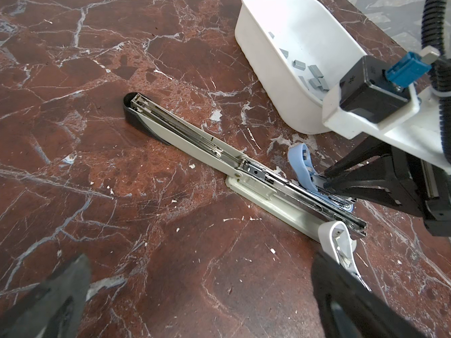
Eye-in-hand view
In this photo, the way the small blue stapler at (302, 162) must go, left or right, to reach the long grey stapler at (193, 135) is left.
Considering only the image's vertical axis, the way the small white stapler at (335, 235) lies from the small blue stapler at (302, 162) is down.
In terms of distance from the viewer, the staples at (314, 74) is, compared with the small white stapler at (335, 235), farther.
